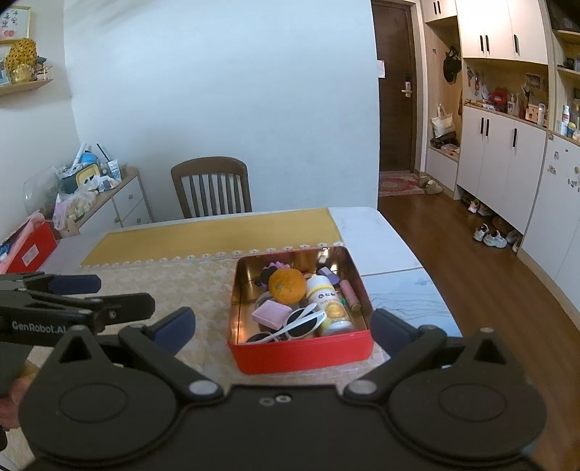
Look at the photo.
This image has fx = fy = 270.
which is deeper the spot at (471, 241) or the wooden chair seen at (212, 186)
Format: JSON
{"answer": "spot at (471, 241)"}
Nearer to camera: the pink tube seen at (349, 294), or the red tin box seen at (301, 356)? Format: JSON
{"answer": "red tin box"}
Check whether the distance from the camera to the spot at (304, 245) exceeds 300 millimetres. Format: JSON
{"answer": true}
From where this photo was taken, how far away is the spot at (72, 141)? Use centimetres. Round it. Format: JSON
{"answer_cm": 104}
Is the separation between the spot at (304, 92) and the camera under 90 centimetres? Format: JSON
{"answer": false}
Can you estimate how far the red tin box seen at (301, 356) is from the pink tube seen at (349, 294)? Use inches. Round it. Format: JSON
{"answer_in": 5}
